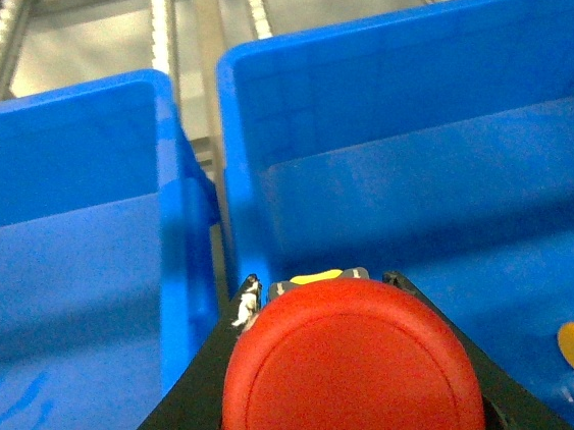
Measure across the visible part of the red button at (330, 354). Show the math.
True size ≈ 3.6 cm
Edge pixels: (232, 354), (466, 354)
Size in pixels = 466 - 232 = 234 px
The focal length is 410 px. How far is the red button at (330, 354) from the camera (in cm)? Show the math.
Distance = focal length · true size / size in pixels = 410 · 3.6 / 234 = 6.3 cm
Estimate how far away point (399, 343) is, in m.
0.062
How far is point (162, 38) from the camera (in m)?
0.654
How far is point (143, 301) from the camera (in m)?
0.405
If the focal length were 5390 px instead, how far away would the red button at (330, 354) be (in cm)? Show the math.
Distance = focal length · true size / size in pixels = 5390 · 3.6 / 234 = 82.9 cm
